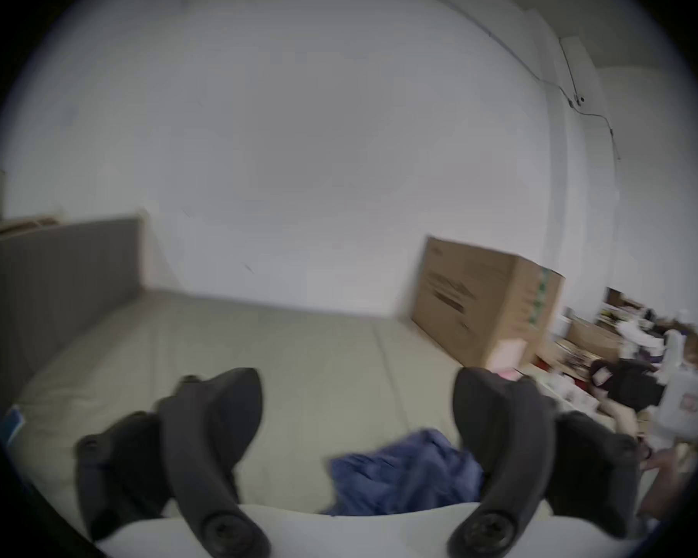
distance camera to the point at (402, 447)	0.39 meters
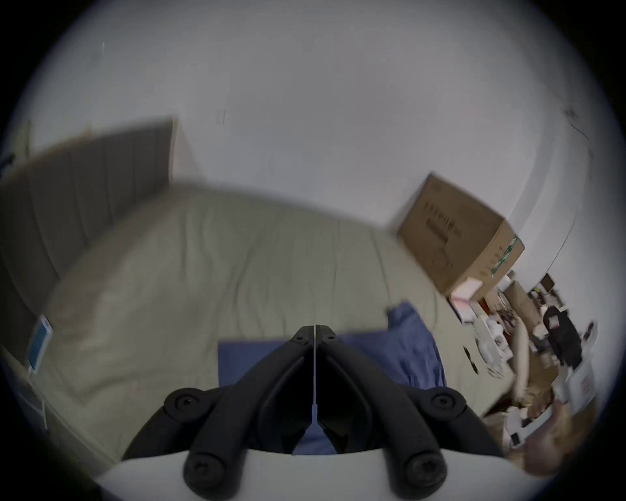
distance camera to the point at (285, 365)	0.07 meters
